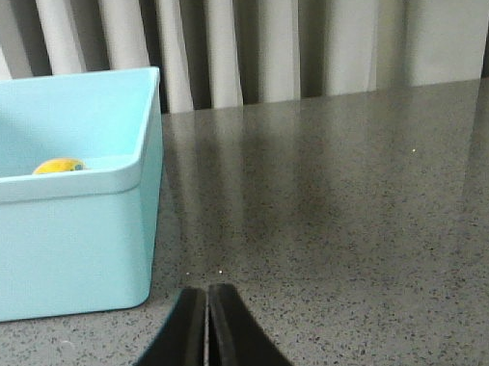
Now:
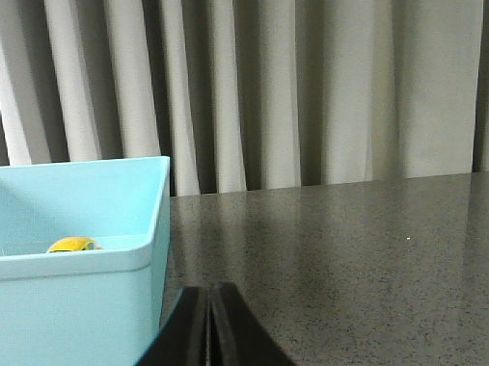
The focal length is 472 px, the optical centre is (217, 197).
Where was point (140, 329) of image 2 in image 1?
[132, 254]
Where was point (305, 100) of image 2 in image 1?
[305, 1]
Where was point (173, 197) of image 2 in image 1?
[165, 114]
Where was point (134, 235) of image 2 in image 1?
[121, 154]
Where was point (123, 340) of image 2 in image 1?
[115, 265]
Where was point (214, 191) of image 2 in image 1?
[209, 106]
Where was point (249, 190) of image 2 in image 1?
[246, 104]
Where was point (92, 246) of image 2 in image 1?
[79, 167]
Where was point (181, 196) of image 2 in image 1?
[174, 113]
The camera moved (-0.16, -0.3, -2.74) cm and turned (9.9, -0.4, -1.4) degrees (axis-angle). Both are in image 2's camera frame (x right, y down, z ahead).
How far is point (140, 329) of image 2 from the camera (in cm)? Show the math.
Same point in image 1: (132, 254)
Lens distortion: small
With the camera's turn undone = (132, 254) rotated by (-9.9, 0.4, 1.4) degrees = (130, 337)
Parallax in x = 130 − 140 = -10 px
Pixels from centre = 130 − 217 = -87 px
Depth = (focal length × move right − pixels from centre × move ahead) ÷ parallax = (472 × (-0.16) − (-87) × (-2.74)) ÷ (-10) = (-75.52 − 238.38) ÷ (-10) = -313.9 ÷ (-10) = 31.4 cm
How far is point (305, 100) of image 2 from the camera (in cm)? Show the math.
Same point in image 1: (305, 1)
Lens distortion: small
With the camera's turn undone = (305, 1) rotated by (-9.9, 0.4, 1.4) degrees = (307, 93)
Parallax in y = 93 − 100 = -7 px, too small to triangulate
Depth ≈ 76.9 cm
